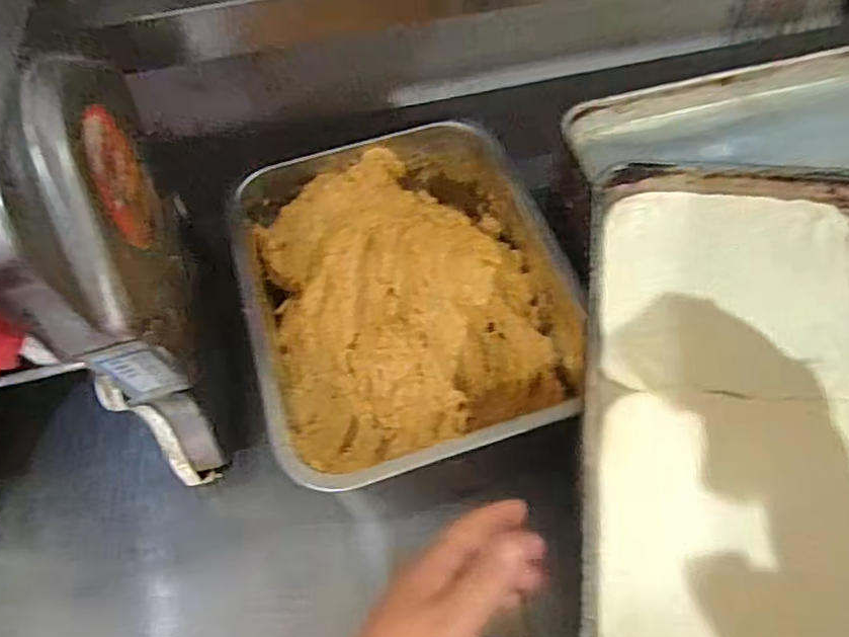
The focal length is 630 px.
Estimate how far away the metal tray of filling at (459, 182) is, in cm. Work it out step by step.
Endpoints: (250, 353), (573, 269)
Real size: about 30.2 cm
Size in pixels = sqrt((573 - 250)^2 + (353 - 269)^2) = 334 px
Distance = focal length * real size / size in pixels = 630 * 30.2 / 334 = 57.0 cm
